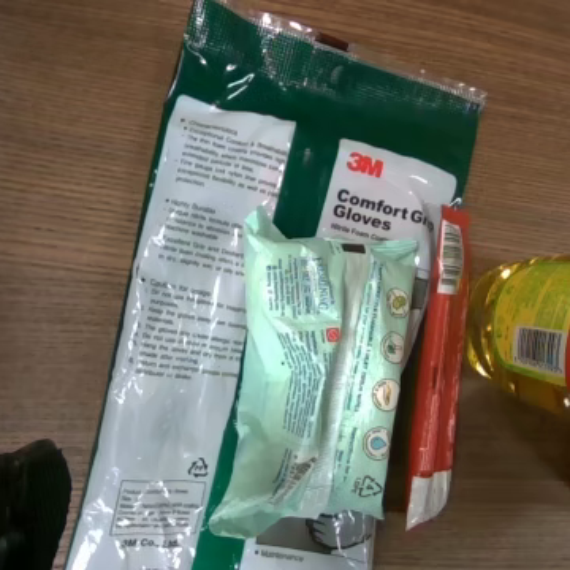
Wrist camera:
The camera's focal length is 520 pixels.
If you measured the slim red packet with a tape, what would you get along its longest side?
14.2 centimetres

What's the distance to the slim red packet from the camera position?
23.1 centimetres

